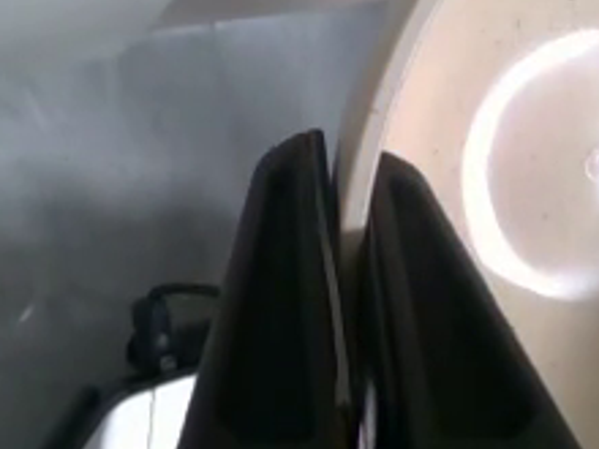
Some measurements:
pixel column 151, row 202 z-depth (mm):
750
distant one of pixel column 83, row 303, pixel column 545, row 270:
pixel column 83, row 303
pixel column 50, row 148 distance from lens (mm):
709
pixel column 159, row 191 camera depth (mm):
753
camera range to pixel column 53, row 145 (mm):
710
